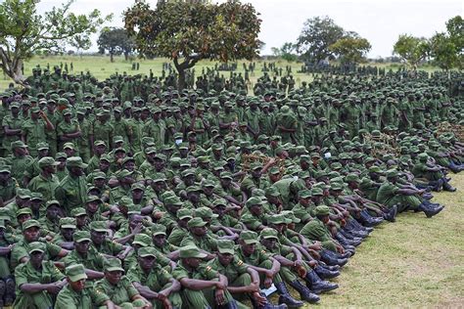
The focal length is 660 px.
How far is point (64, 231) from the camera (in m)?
6.93
